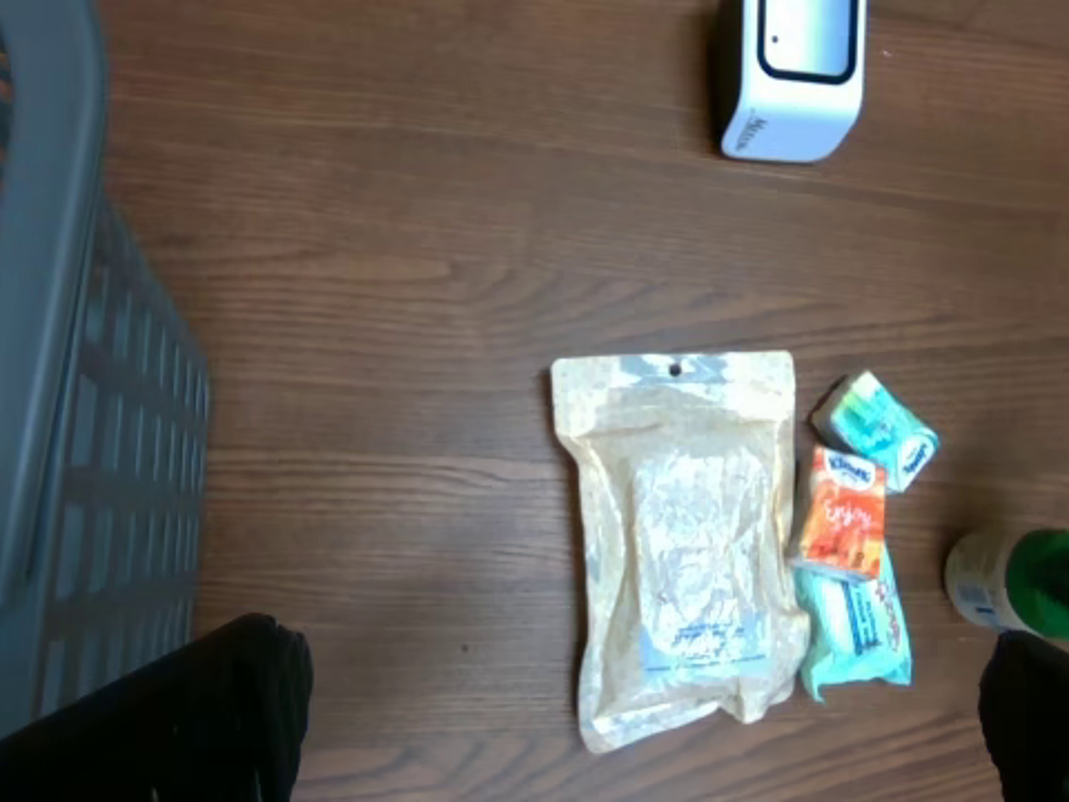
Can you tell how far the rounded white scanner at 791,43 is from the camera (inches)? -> It's roughly 18.4 in from the lens.
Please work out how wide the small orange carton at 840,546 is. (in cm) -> Maybe 5.0 cm.
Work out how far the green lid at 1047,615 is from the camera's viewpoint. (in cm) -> Its depth is about 42.6 cm.
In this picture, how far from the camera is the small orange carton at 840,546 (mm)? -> That's 436 mm.
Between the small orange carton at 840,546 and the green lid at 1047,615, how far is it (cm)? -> Around 12.8 cm, point to point.
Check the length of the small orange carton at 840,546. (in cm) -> I'd guess 7.5 cm.
